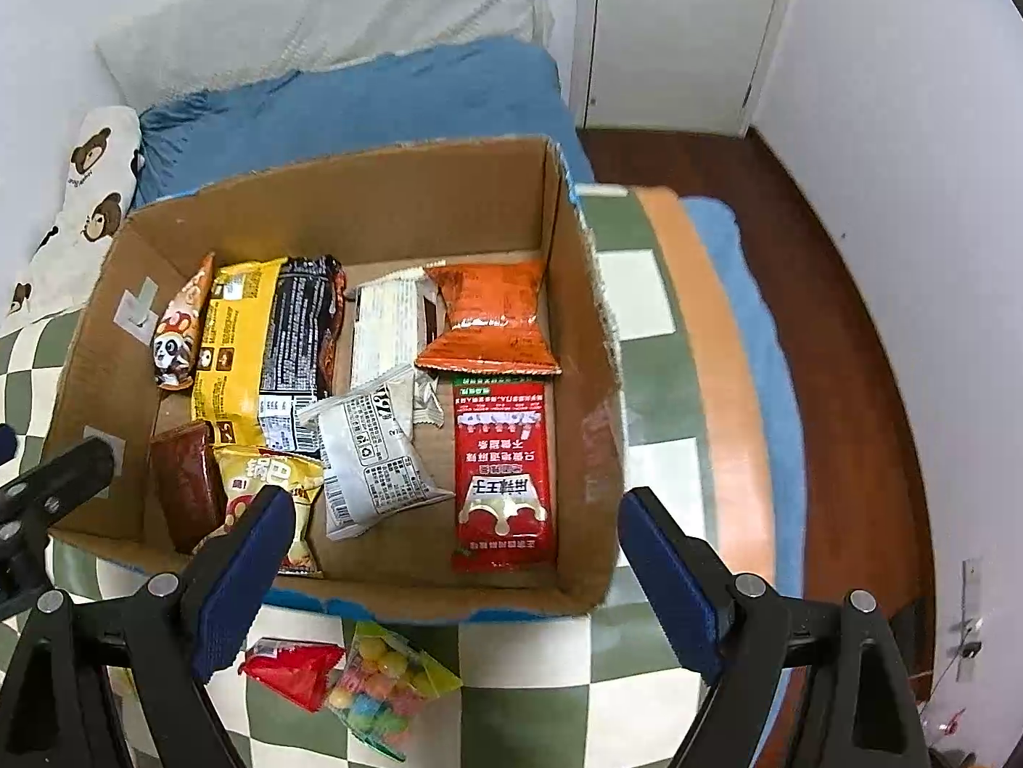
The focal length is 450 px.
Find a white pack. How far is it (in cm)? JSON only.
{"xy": [375, 450], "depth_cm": 24.1}
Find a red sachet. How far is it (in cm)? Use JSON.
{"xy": [506, 475], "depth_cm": 24.2}
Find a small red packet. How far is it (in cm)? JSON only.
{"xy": [295, 671], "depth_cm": 22.2}
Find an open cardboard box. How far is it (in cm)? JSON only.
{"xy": [574, 341], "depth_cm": 21.2}
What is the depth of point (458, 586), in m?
0.233
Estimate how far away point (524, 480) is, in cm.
23.9
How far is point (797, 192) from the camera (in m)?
1.438
